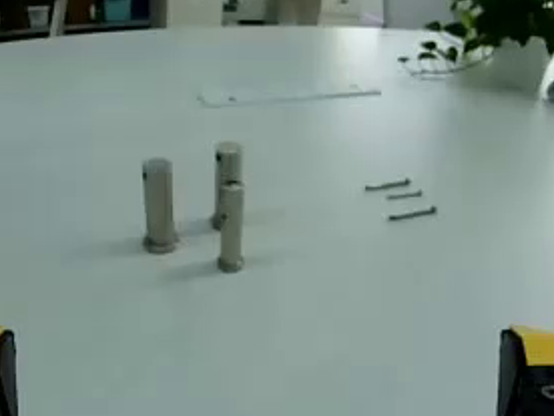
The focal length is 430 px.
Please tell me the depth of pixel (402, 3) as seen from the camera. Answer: That's 1572mm.
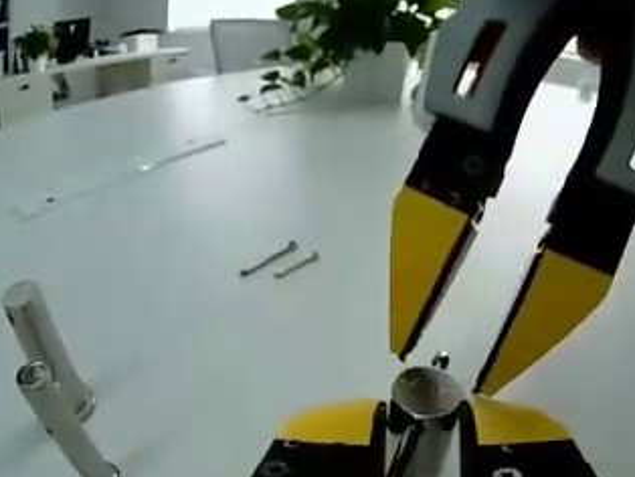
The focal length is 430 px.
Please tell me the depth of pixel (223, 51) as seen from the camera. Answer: That's 1523mm.
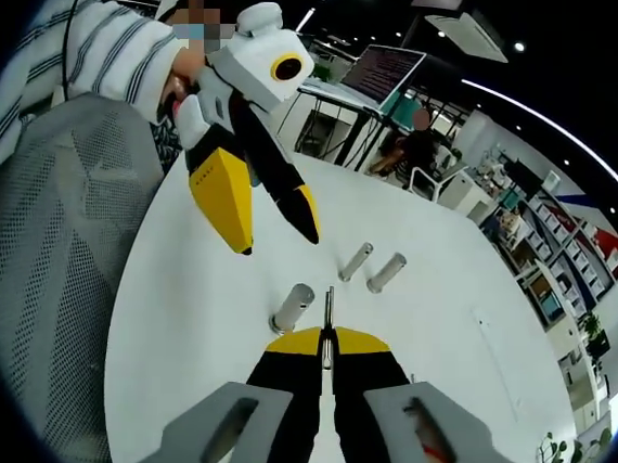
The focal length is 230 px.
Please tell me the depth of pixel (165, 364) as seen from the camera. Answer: That's 137mm.
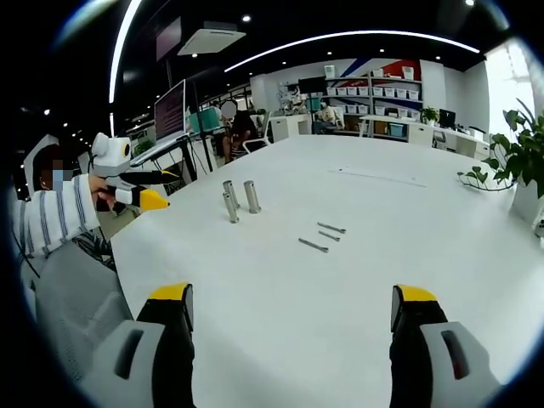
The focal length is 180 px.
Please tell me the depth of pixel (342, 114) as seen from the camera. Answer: That's 4308mm.
